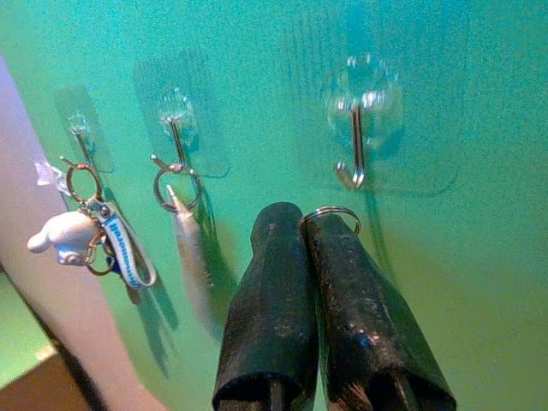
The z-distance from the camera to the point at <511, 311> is 10.0 cm.
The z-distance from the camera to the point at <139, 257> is 22.7 cm.
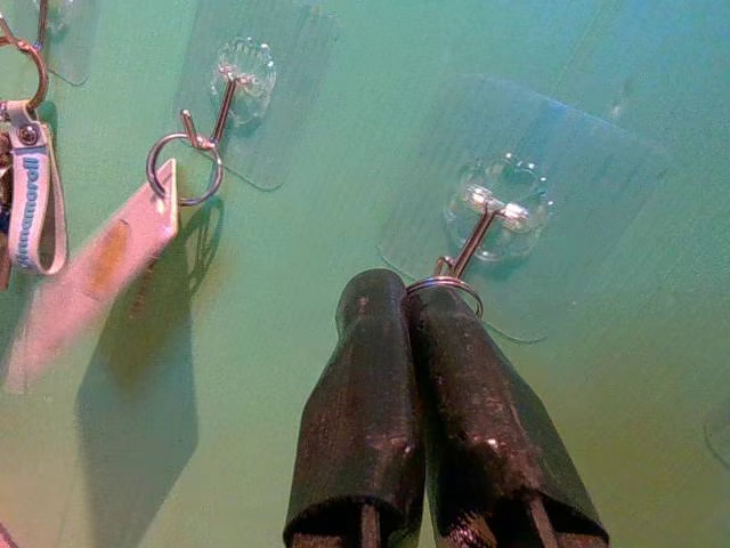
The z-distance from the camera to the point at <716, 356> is 10.6 cm.
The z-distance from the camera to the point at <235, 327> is 17.8 cm.
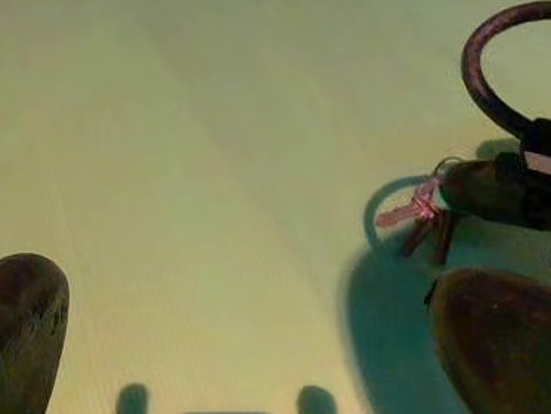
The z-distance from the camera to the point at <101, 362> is 26.3 cm.
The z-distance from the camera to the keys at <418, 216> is 31.3 cm.
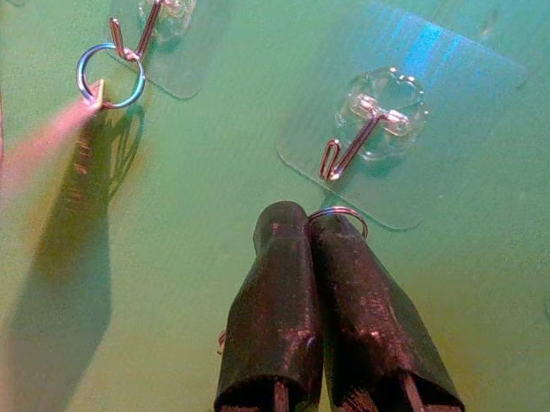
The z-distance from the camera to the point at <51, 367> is 19.9 cm.
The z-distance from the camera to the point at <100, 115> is 16.9 cm.
